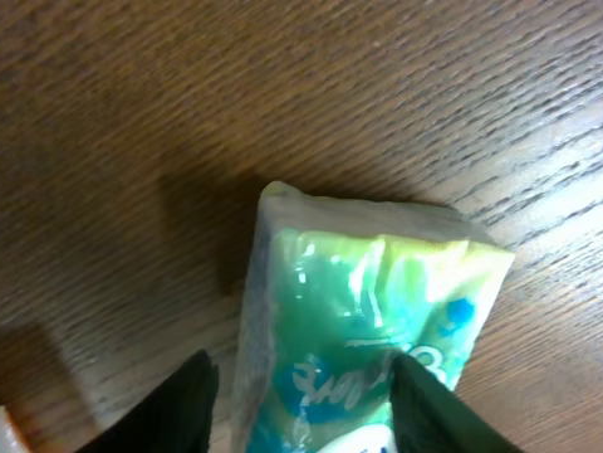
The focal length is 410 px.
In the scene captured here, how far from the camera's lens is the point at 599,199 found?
0.352 feet

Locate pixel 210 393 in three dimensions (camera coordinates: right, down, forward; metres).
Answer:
(-0.021, 0.039, 0.094)

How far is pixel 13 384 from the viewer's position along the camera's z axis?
0.360ft

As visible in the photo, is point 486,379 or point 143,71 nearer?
point 143,71

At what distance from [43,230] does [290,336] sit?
6.4cm

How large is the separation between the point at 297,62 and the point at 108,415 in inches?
4.31

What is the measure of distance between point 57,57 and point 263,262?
59 mm

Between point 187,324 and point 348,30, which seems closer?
point 348,30

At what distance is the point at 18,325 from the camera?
0.103 m

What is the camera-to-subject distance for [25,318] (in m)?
0.103

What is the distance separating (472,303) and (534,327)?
0.050 m

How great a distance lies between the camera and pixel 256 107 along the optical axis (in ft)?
0.294

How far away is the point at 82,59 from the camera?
8.2cm

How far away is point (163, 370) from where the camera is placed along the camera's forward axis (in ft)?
0.372

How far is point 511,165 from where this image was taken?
0.101 meters

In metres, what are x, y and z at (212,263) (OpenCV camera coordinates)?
(-0.022, 0.009, 0.103)

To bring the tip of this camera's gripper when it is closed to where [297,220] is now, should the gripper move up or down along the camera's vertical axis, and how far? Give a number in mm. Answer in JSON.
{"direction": "up", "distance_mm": 36}

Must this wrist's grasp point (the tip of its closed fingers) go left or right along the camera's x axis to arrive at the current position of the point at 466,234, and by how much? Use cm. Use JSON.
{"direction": "right", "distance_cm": 3.7}

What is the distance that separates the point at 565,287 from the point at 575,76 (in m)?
0.059

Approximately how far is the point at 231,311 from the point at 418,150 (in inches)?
2.47

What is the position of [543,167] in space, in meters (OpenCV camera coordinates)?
(0.061, -0.015, 0.102)

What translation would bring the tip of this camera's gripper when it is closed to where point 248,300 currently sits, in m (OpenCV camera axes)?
(-0.013, -0.017, 0.004)

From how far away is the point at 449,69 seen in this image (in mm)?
91

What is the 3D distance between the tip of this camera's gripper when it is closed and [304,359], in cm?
1.5
